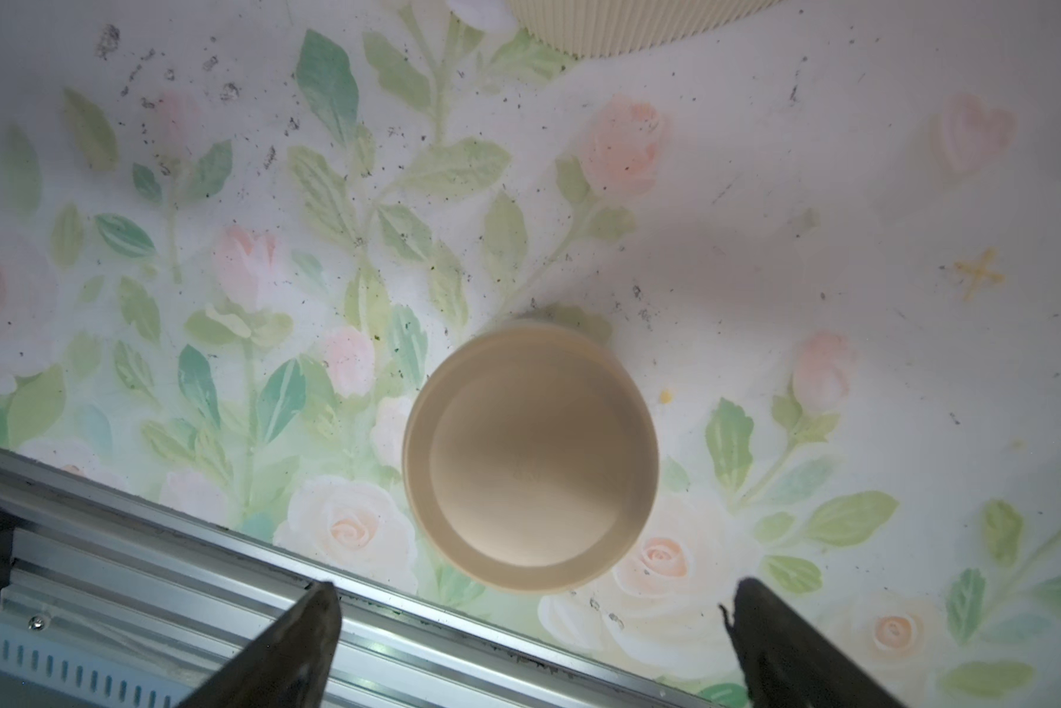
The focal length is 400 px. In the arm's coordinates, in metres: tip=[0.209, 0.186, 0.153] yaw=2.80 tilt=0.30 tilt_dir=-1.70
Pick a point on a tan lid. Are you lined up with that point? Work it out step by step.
Tan lid: pixel (532, 461)
Spot straight below the gripper: (545, 513)
Error right in the image ≈ -0.005 m
Error up in the image ≈ 0.016 m
Image right, in the arm's axes = (cos(yaw), sin(yaw)) = (cos(2.80), sin(2.80)) = (-0.942, 0.335)
Image up, in the arm's axes = (-sin(yaw), cos(yaw)) = (-0.335, -0.942)
Move = error right · image right + error up · image up = -0.005 · (-0.942, 0.335) + 0.016 · (-0.335, -0.942) = (-0.001, -0.017) m
Target = tip + move = (0.209, 0.186) + (-0.001, -0.017) = (0.208, 0.169) m
Length of the move = √((-0.001)² + (-0.017)²) = 0.017 m
Lined up (within 0.02 m)? 0.017 < 0.02, so yes
